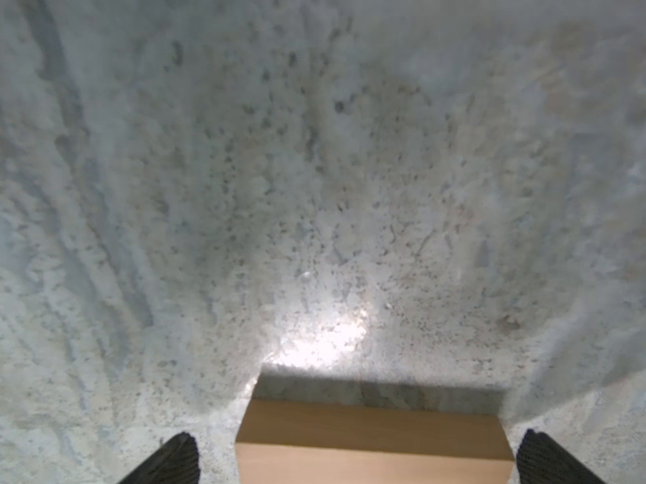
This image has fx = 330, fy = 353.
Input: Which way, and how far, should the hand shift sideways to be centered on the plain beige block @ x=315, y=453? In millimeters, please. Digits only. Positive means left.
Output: +11
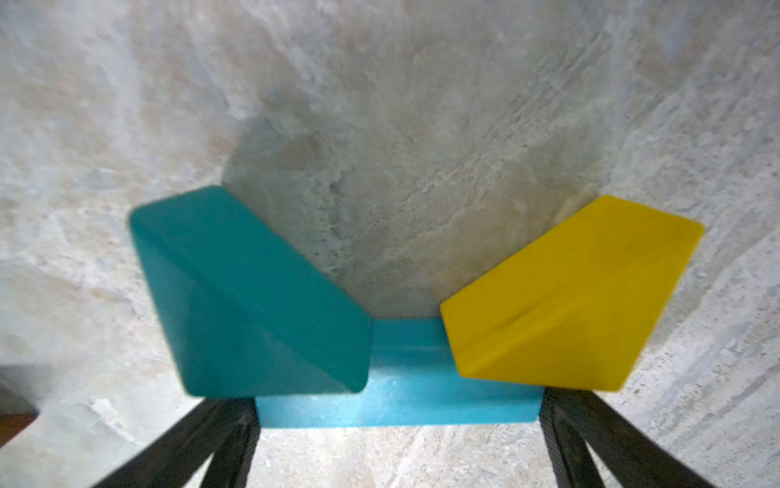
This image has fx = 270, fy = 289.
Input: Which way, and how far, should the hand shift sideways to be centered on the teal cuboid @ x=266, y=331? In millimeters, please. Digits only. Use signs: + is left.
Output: +29
